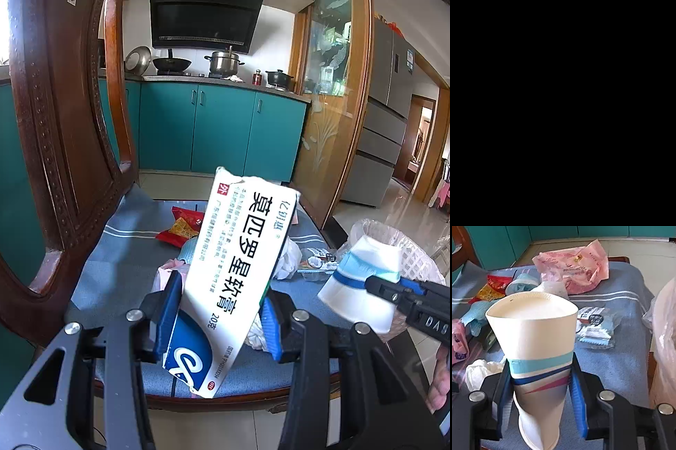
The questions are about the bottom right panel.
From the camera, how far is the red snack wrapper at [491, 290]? 0.396 meters.
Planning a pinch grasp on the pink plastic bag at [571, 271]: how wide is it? 0.084 meters.
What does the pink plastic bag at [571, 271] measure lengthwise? 0.130 meters.
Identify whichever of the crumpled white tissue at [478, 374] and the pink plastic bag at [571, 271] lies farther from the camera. The pink plastic bag.
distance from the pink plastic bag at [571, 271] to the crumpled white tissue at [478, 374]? 0.229 meters.
